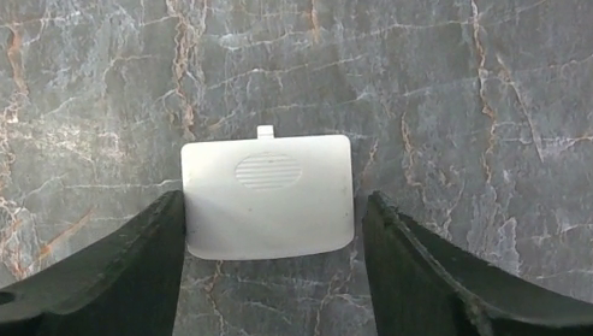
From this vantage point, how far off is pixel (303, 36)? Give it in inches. 5.8 inches
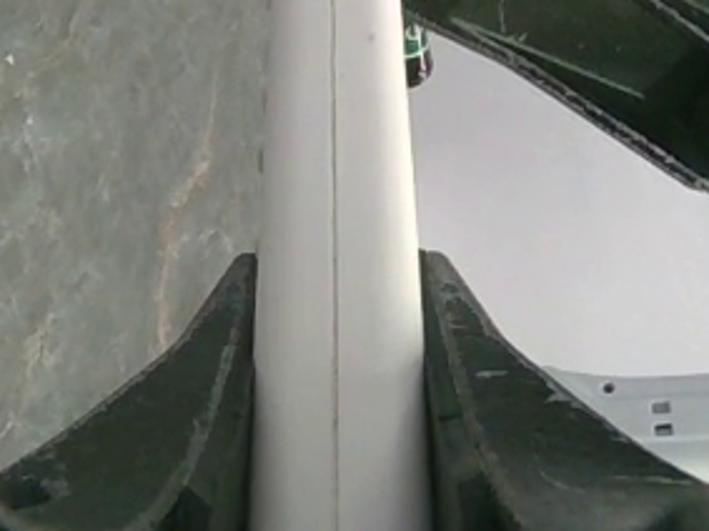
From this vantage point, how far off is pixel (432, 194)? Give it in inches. 33.7 inches
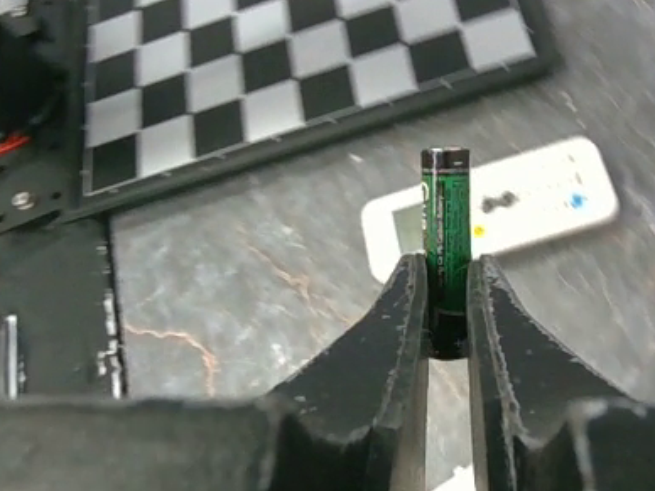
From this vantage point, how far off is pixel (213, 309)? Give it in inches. 17.2 inches
